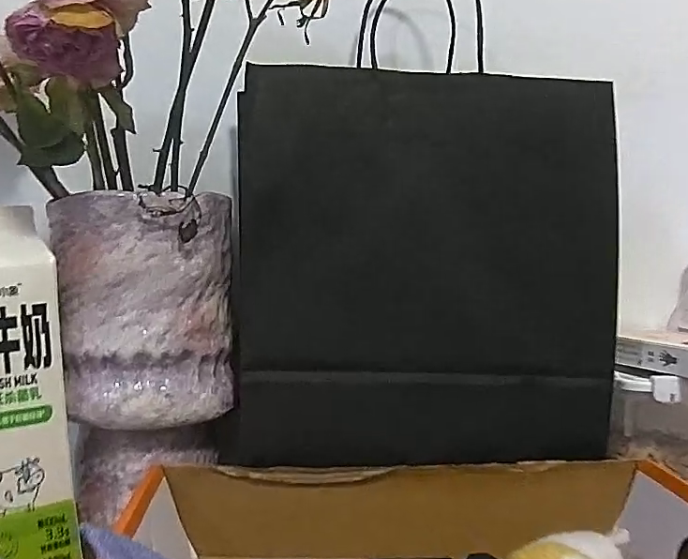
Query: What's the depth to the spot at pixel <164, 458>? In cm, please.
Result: Approx. 42.3 centimetres
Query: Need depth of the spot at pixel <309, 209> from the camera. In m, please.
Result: Approx. 0.437 metres
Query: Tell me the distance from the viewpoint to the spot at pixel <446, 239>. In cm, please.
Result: Approx. 44.3 centimetres
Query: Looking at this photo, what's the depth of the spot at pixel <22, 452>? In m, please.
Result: Approx. 0.369 metres
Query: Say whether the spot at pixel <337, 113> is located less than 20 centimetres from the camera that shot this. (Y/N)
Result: N
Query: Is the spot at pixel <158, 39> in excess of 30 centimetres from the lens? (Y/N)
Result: Y
